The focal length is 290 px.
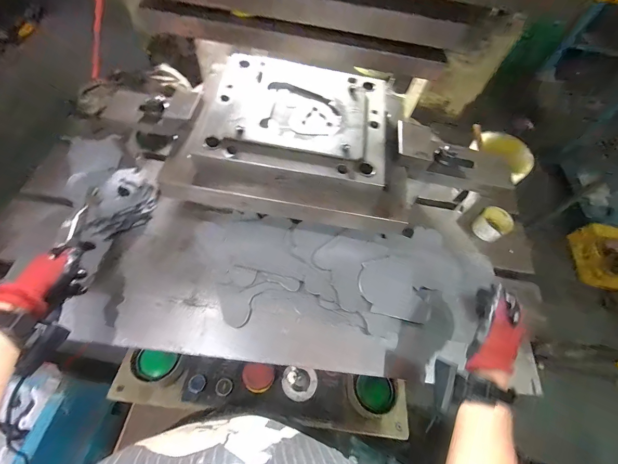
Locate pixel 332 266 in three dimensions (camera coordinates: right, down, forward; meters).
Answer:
(0.046, 0.066, 0.556)

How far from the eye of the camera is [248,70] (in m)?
0.575

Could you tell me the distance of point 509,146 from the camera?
688 millimetres

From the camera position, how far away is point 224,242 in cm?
58.1

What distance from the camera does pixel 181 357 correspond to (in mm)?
538

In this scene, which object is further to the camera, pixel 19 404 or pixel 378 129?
pixel 19 404

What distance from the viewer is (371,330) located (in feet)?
1.771

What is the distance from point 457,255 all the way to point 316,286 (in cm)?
32.4

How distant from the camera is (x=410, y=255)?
60.5cm

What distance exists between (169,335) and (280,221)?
0.293 metres

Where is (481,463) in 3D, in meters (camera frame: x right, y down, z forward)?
(0.205, 0.276, 0.345)

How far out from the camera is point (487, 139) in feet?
2.360

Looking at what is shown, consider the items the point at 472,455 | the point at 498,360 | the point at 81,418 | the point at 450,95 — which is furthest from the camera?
the point at 81,418

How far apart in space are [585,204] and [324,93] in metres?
2.182

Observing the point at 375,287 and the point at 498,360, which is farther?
the point at 375,287

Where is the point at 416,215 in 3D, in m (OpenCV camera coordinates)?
(0.241, -0.038, 0.648)

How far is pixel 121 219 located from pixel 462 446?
675mm

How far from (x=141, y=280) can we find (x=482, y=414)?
594 millimetres

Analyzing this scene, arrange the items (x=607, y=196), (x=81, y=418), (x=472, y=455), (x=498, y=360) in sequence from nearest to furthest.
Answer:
(x=472, y=455)
(x=498, y=360)
(x=81, y=418)
(x=607, y=196)

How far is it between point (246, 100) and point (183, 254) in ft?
1.052

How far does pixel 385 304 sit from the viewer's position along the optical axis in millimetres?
548

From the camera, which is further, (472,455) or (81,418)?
(81,418)

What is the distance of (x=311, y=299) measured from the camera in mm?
548
